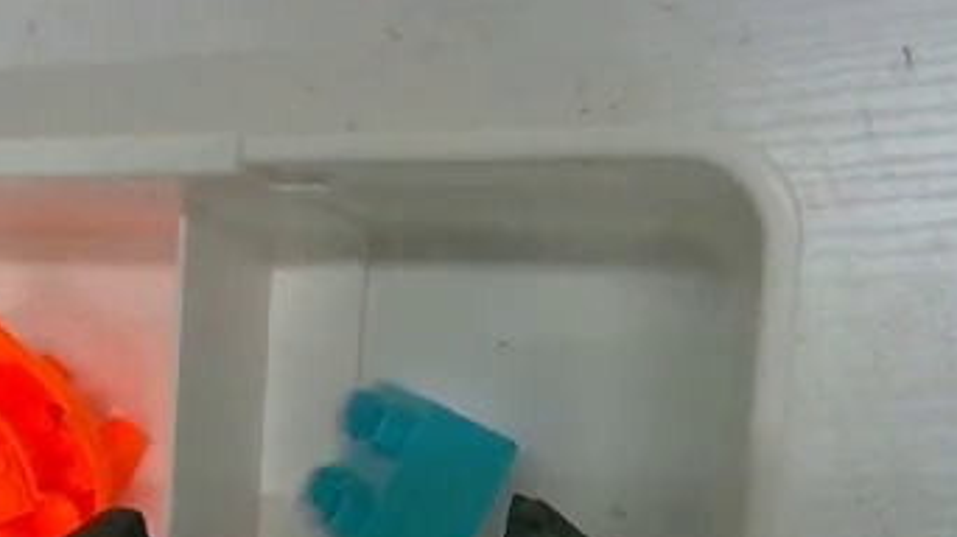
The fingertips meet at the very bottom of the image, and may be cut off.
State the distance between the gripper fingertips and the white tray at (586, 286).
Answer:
roughly 91 mm
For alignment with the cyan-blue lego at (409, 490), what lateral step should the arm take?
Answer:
right: 14 mm
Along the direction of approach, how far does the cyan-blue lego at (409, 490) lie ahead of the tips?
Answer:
roughly 35 mm
